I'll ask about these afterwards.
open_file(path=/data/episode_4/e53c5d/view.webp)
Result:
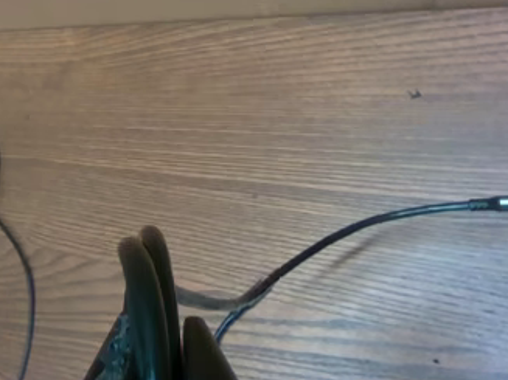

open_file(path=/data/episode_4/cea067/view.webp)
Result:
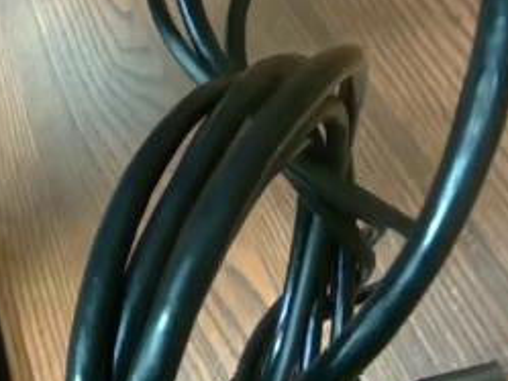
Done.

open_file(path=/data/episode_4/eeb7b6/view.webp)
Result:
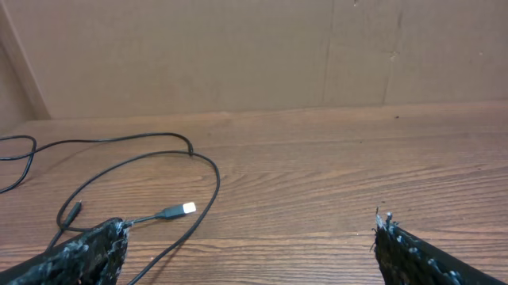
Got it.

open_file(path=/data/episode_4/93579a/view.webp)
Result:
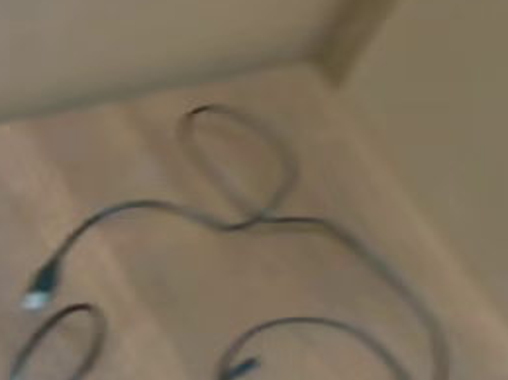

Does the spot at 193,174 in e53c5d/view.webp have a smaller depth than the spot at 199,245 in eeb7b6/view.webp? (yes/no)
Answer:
no
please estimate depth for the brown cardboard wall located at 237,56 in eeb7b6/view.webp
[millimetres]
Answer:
~566 millimeters
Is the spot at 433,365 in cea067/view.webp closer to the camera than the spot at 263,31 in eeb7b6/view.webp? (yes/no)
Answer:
yes
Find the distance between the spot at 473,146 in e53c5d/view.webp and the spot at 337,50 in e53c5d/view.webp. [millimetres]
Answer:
~134 millimeters
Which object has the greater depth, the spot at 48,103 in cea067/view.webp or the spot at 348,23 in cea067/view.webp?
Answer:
the spot at 48,103 in cea067/view.webp
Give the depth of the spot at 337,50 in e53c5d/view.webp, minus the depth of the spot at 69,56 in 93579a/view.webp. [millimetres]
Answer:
-207 millimeters
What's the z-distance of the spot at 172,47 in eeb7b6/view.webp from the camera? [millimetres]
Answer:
~555 millimeters
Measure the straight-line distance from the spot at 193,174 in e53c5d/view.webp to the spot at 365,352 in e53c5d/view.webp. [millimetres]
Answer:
~199 millimeters
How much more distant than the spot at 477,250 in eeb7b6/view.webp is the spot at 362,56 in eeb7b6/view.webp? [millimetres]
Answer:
~299 millimeters
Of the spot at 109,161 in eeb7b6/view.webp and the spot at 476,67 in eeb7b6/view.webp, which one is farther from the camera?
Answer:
the spot at 476,67 in eeb7b6/view.webp
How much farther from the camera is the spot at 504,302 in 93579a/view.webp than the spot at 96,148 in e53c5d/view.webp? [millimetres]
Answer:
230 millimeters
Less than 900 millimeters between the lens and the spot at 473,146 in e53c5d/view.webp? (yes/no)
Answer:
yes
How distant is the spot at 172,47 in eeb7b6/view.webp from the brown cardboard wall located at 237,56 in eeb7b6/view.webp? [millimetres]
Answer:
~141 millimeters
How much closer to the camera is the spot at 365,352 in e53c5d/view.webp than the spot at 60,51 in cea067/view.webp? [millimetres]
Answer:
121 millimeters
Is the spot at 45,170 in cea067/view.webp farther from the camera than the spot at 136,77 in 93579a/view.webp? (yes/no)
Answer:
no
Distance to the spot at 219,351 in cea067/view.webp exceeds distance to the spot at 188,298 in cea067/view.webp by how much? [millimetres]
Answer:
~258 millimeters
